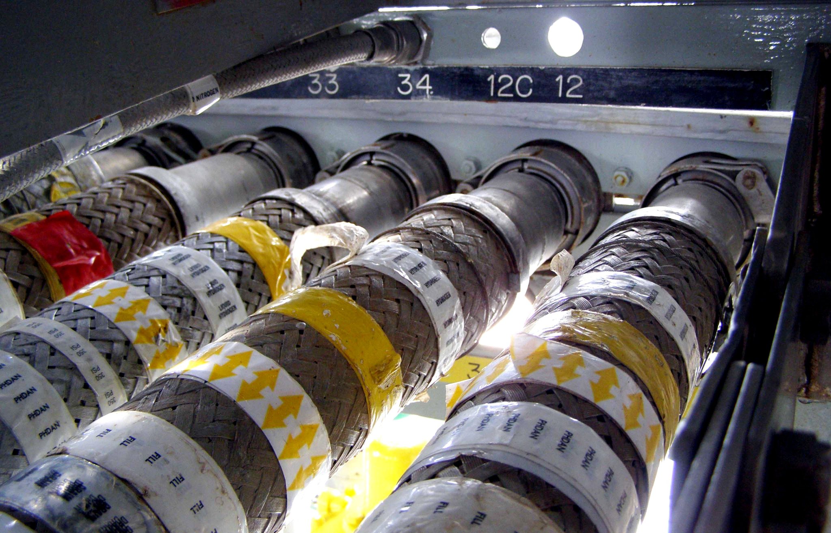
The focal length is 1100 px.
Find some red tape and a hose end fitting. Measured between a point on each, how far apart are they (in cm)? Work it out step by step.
Red tape: pixel (67, 249), depth ≈ 101.6 cm
Hose end fitting: pixel (715, 199), depth ≈ 102.9 cm
Difference across the image ≈ 60.6 cm
Depth difference = 102.9 - 101.6 = 1.3 cm
Total distance = √(difference across the image² + depth difference²) = √(60.6² + 1.3²) = 60.6 cm
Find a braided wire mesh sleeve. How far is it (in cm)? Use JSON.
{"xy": [330, 367], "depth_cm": 81.8}
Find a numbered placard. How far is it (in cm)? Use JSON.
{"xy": [537, 87], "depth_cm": 112.6}
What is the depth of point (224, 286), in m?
0.959
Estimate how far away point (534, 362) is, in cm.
78.8
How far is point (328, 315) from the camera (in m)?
0.838
